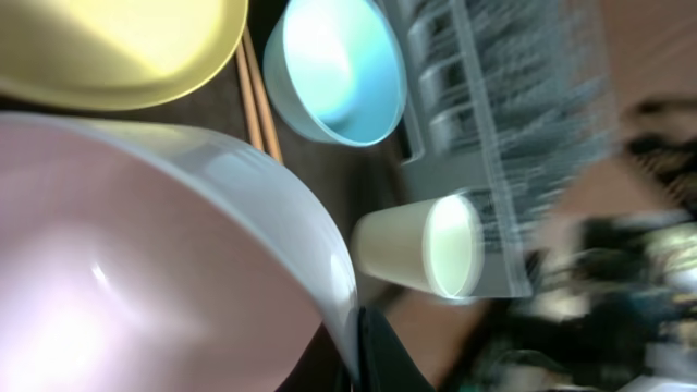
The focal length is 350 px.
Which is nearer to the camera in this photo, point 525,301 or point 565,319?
point 565,319

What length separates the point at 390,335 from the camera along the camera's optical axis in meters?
0.073

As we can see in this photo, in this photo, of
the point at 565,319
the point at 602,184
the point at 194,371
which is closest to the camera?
the point at 194,371

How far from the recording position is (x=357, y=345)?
0.239 feet

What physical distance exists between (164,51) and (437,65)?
0.673 feet

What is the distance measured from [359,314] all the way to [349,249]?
225mm

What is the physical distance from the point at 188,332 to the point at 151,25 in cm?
17.5

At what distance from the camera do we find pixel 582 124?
0.635 meters

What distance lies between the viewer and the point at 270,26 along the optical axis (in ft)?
0.867

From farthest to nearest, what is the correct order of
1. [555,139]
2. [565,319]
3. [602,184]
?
[602,184]
[555,139]
[565,319]

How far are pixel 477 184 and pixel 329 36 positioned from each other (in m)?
0.178

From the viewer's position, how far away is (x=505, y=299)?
47.9 centimetres

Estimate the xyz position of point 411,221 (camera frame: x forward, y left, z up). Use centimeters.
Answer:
(26.1, -4.4, -1.8)

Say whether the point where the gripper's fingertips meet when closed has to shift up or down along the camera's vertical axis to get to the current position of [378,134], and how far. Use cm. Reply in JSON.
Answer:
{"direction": "up", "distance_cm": 8.2}

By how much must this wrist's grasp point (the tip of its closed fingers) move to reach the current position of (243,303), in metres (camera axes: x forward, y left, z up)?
(0.048, 0.043, -0.010)

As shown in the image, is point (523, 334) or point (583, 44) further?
point (583, 44)

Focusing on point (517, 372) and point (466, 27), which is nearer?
point (466, 27)

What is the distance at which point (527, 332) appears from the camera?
0.442 meters

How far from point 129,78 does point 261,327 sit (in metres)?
0.156

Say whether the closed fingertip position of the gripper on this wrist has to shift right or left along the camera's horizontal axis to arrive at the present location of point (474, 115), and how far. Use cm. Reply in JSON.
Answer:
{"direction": "right", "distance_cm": 10.2}

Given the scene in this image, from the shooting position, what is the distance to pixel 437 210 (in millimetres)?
251

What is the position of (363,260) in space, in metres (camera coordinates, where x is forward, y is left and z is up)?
(0.307, -0.010, -0.055)

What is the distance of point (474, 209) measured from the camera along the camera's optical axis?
320mm

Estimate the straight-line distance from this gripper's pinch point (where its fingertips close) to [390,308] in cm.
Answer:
26.0

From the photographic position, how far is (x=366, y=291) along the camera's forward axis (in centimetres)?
31.9

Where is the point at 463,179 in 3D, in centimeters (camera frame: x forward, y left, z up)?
(31.4, -9.9, 1.6)

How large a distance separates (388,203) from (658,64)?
70.8cm
